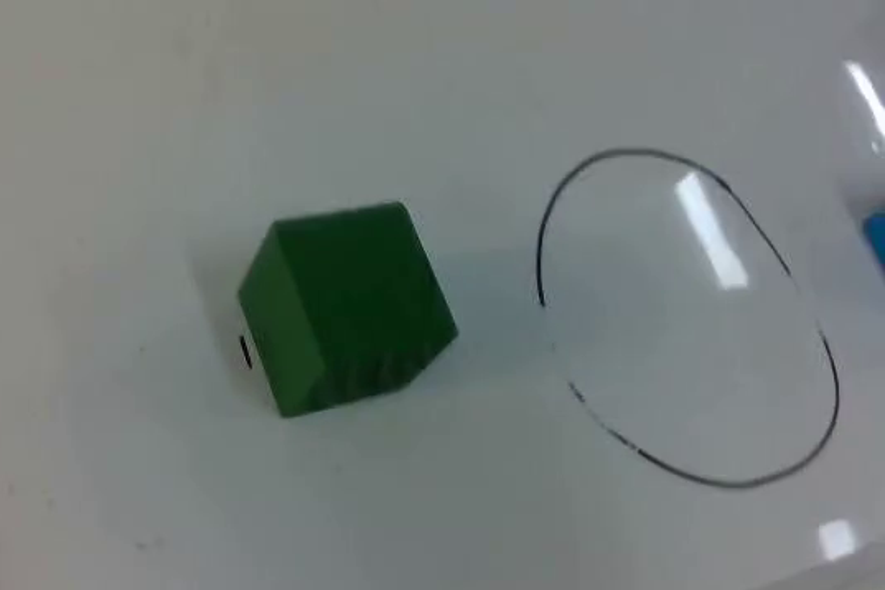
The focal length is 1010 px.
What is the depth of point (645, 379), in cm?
41.4
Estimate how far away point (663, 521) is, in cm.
39.2
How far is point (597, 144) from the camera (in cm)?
45.7
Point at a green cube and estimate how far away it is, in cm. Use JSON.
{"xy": [345, 309], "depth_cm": 31.7}
